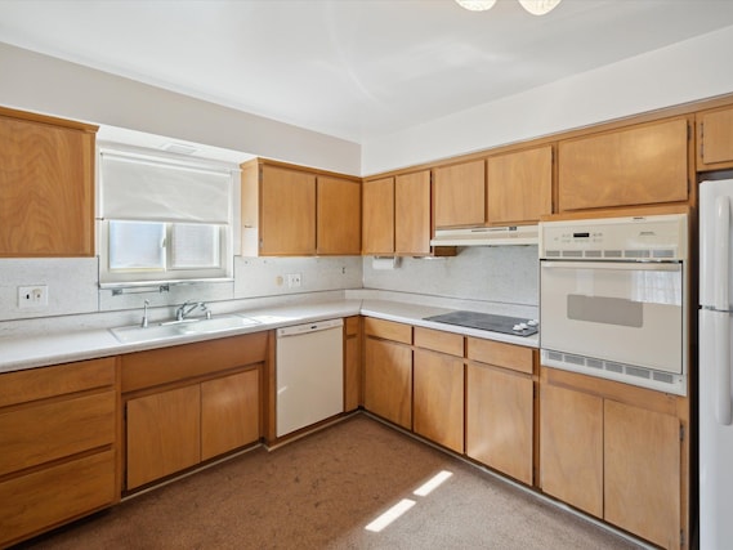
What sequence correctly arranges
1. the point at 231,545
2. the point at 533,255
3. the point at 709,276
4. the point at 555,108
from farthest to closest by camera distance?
the point at 533,255, the point at 555,108, the point at 231,545, the point at 709,276

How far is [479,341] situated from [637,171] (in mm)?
1256

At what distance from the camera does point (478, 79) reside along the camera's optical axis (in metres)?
2.22

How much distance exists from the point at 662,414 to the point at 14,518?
3.01 m

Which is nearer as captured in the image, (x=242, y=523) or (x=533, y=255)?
(x=242, y=523)

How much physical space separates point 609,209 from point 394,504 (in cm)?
202

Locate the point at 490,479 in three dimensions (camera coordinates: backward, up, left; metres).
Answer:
(-2.33, -1.29, -0.78)

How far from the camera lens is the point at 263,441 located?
8.86 ft

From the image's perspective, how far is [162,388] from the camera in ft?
7.15

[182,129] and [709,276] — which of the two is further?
[182,129]

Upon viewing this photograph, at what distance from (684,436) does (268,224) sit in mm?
2753

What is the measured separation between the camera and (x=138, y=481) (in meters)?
2.11

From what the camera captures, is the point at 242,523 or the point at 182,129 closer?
the point at 242,523

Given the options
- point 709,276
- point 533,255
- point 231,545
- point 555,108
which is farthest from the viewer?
point 533,255

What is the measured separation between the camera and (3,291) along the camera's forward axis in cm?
206

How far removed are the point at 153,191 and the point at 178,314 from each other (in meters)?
0.88

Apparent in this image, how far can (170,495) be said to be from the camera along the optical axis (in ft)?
7.12

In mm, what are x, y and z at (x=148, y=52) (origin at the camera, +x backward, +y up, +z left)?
(-1958, 1177, 1149)

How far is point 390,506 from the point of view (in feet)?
6.87

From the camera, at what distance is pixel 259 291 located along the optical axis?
3181 mm

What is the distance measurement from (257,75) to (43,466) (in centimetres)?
232

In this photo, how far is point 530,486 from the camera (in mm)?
2178

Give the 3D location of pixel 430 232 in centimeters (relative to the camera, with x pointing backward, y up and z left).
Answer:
(-294, 34, -51)
